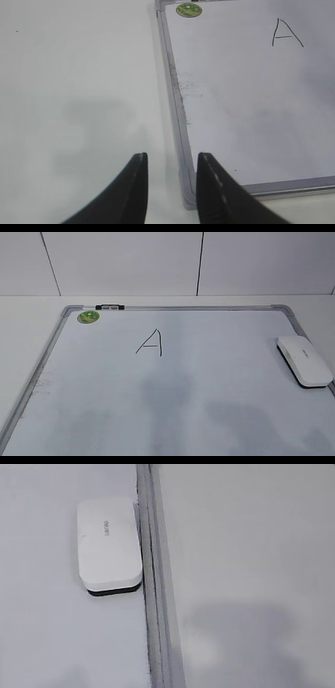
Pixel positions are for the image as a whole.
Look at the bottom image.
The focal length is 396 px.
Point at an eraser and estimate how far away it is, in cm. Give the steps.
Position in the image: (109, 542)
Edges: (77, 548), (139, 543)
Span in the image = √((139 − 77)² + (548 − 543)²) = 62 px
Actual span ≈ 6.2 cm
Distance = focal length × actual span ÷ span in the image = 396 × 6.2 ÷ 62 = 39.6 cm
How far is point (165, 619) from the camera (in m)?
0.389
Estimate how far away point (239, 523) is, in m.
0.473
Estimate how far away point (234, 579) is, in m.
0.421
